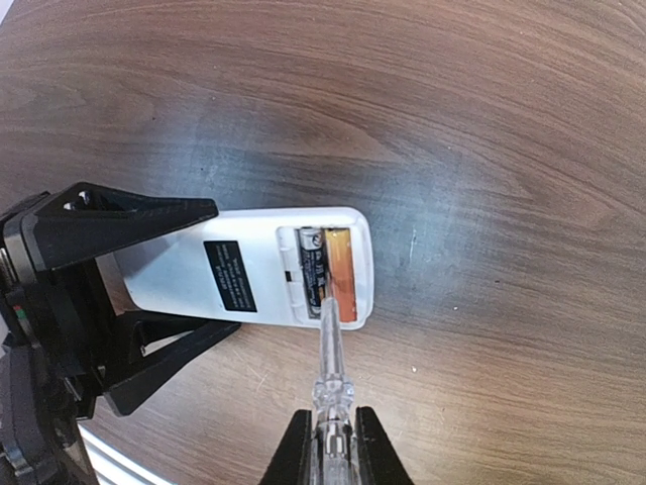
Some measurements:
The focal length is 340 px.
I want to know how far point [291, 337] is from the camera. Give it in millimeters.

approximately 195mm

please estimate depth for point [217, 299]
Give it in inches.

approximately 6.0in

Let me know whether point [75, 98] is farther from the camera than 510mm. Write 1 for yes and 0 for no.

0

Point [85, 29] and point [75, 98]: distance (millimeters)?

approximately 88mm

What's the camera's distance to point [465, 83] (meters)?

approximately 0.191m

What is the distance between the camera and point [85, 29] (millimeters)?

approximately 241mm

